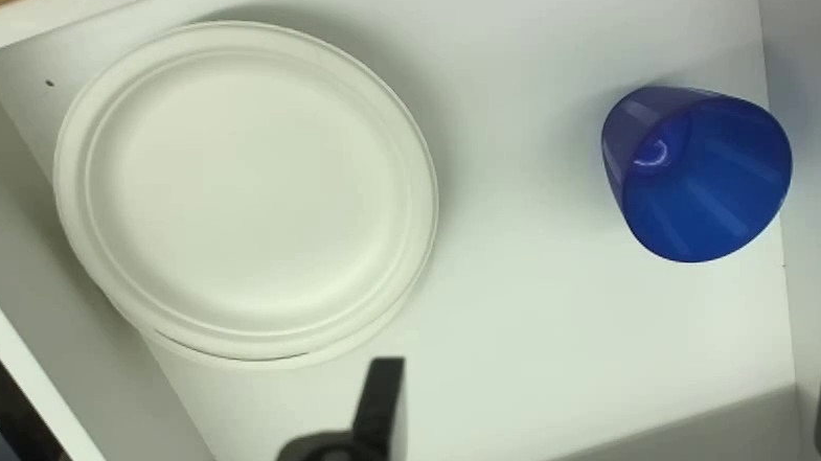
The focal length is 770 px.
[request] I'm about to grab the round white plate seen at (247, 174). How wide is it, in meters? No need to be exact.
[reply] 0.18 meters.
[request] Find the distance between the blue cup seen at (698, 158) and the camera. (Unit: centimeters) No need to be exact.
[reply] 33 centimeters.
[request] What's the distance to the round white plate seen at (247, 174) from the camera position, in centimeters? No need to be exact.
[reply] 38 centimeters.
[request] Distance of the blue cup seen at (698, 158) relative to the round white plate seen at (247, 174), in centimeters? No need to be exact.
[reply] 21 centimeters.
